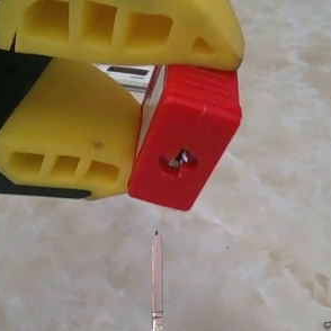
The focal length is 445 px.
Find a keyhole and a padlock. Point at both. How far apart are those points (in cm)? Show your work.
Keyhole: pixel (180, 159), depth ≈ 12.2 cm
Padlock: pixel (185, 135), depth ≈ 11.2 cm
Offset in the image plane ≈ 0.5 cm
Depth offset = 12.2 - 11.2 = 1.0 cm
Total distance = √(offset in the image plane² + depth offset²) = √(0.5² + 1.0²) = 1.1 cm
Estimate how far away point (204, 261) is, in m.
0.339
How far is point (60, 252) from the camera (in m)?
0.371
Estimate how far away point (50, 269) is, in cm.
36.2
